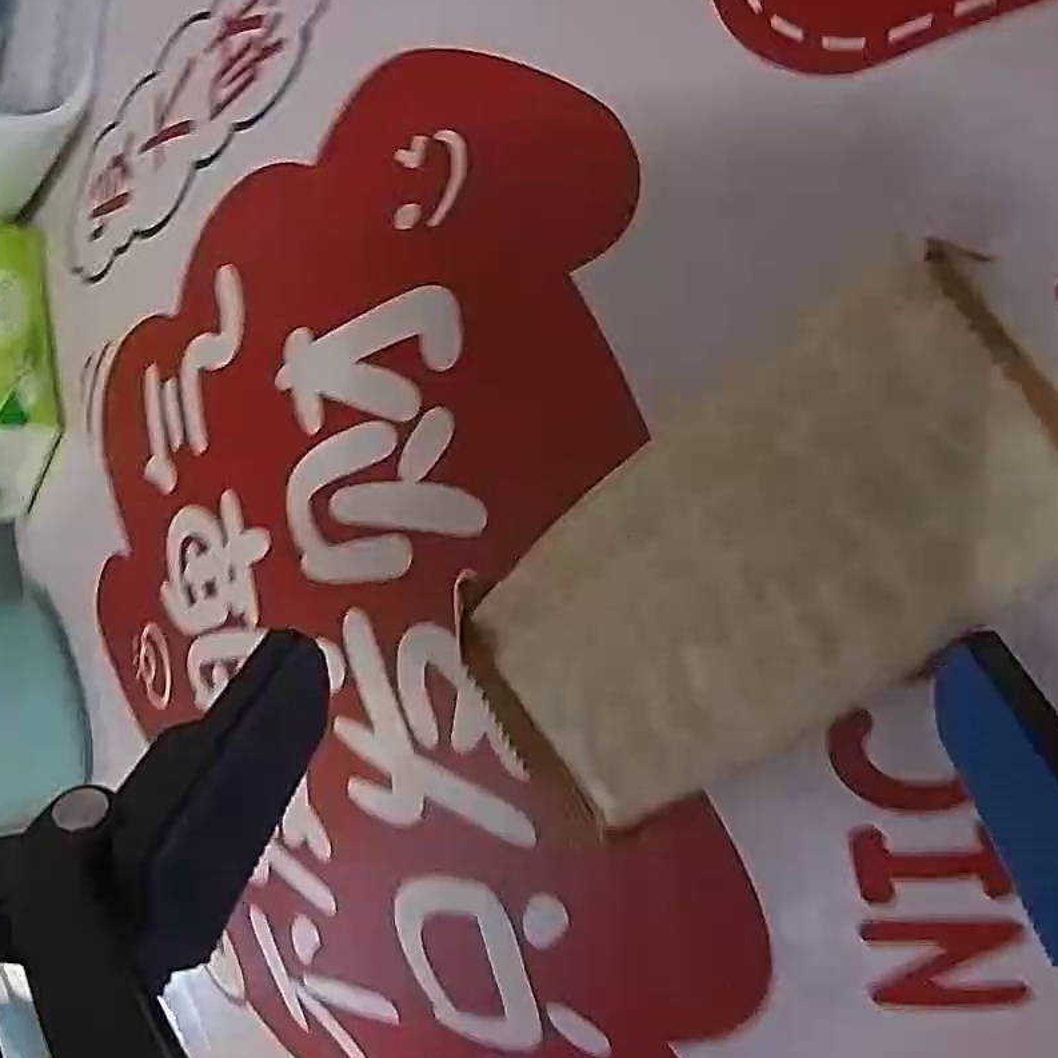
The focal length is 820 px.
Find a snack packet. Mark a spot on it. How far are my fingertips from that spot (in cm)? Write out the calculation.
Where the fingertips would meet: at (620, 632), depth ~ 13.1 cm
Snack packet: at (802, 530), depth ~ 12.0 cm
Forward = object depth - fingertip depth = 12.0 - 13.1 = -1.1 cm
Right of the fingertips ~ 2.7 cm
Down from the fingertips ~ -1.8 cm
Distance = sqrt(forward**2 + right**2 + down**2) = sqrt((-1.1)**2 + 2.7**2 + (-1.8)**2) = 3.4 cm
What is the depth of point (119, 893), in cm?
6.0
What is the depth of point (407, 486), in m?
0.182
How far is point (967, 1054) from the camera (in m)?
0.109
